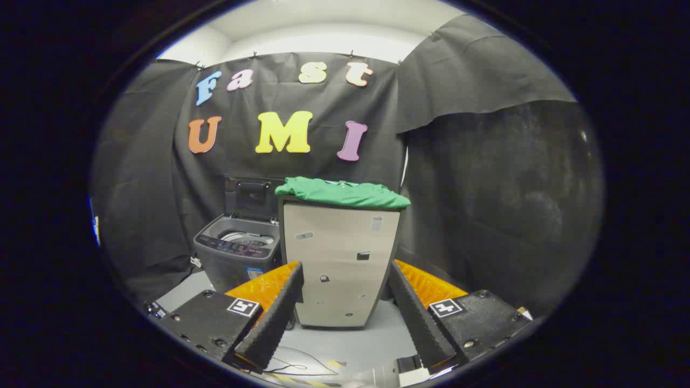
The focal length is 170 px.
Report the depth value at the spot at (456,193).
Approximately 0.622 m
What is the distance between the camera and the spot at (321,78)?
Approximately 0.871 m
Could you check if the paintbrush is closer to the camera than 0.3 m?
Not found
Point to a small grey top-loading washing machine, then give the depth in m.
(237,256), 0.473 m
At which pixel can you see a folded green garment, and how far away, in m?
(343,193), 0.547 m
